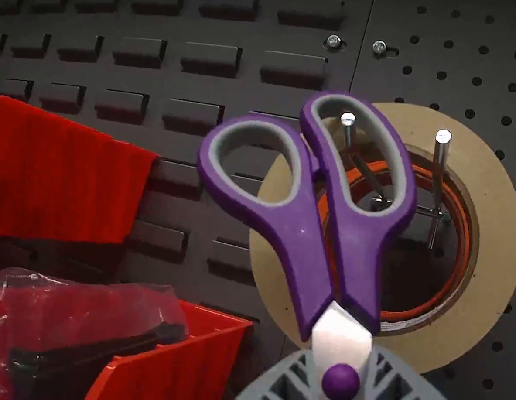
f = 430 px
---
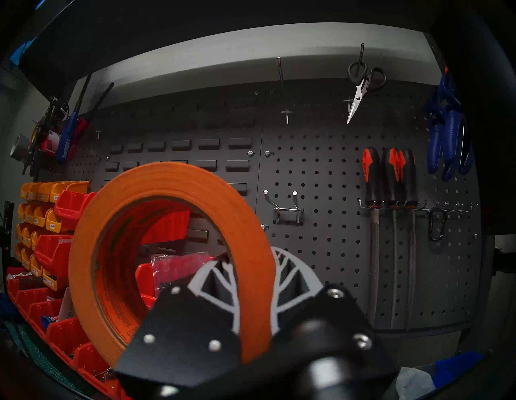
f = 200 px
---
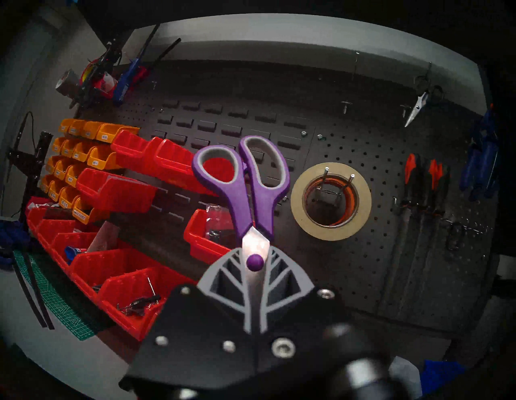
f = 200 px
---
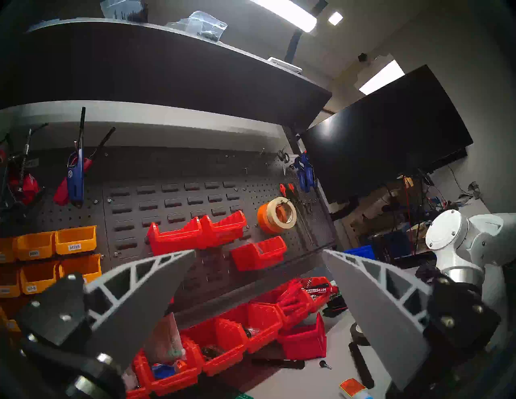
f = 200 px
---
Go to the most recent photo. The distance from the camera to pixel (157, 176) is 0.608 m.
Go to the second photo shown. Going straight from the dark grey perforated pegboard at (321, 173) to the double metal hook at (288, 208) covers 0.093 m.
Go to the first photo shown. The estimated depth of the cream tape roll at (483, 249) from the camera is 0.151 m.
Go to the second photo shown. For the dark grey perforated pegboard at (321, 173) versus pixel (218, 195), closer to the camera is pixel (218, 195).
